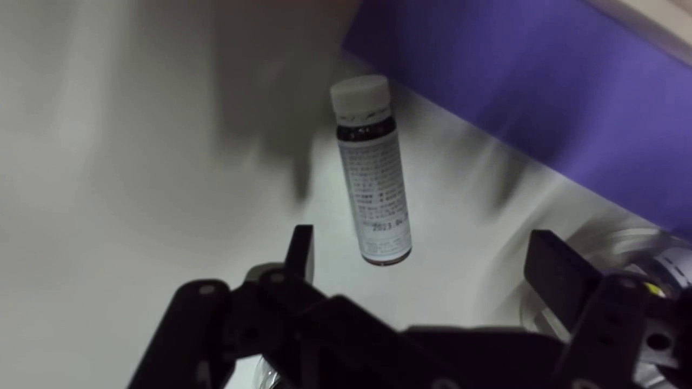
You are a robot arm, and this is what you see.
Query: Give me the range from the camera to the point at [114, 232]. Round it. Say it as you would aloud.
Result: Nineteen centimetres
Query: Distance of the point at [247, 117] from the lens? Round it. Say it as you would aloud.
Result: Sixteen centimetres
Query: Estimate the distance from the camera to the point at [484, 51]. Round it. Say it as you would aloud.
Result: Fifteen centimetres
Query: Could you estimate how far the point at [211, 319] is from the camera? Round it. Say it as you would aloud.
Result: Ten centimetres
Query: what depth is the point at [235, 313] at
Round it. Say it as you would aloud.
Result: Eleven centimetres
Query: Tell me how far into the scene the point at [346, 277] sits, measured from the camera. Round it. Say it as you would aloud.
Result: Twenty centimetres
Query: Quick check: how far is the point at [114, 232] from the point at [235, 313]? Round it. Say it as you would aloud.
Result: Eleven centimetres
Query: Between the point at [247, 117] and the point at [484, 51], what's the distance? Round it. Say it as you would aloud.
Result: Ten centimetres
